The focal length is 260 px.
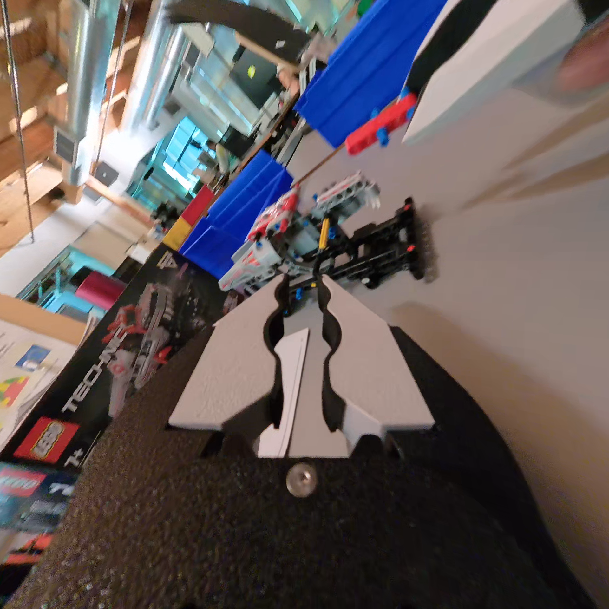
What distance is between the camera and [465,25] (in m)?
0.112

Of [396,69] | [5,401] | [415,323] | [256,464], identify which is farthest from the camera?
[396,69]

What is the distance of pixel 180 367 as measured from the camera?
7.9 centimetres

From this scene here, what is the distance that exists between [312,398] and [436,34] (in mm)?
213

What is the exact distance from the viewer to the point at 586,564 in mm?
77

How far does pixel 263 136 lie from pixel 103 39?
2.154 m

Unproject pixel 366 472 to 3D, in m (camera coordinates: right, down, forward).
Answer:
(0.012, 0.034, 0.051)

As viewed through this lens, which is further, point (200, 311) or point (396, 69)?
point (396, 69)

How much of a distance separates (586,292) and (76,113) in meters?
5.717

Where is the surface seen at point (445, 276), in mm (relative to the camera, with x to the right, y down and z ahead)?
(92, -19, 167)

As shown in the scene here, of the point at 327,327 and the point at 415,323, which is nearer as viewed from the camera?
the point at 327,327

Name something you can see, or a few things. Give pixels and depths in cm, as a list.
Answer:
- beam (382, 128): 13.2 cm

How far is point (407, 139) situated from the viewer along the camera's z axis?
12.6cm

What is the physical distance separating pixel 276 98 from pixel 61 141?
11.759 feet

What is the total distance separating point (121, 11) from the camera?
3.854 meters

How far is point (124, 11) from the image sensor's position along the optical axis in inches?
152.26

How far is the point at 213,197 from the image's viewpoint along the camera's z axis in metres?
2.063

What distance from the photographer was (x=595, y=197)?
12.9 cm
